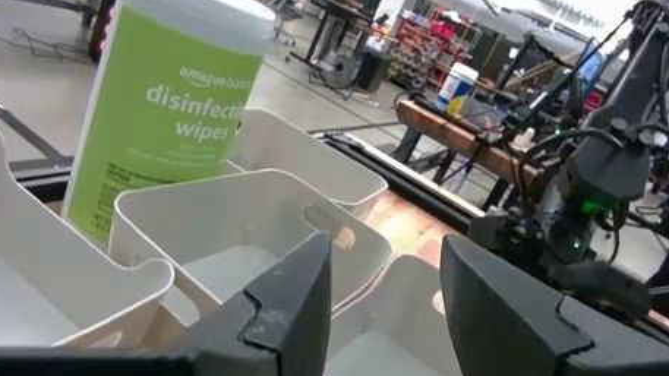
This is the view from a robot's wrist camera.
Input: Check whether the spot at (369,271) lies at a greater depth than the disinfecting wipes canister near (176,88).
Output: Yes
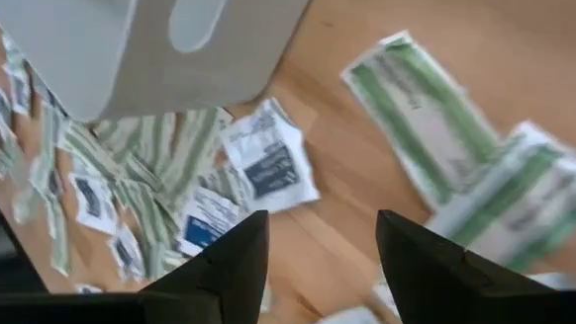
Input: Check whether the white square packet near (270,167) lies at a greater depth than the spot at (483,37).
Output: Yes
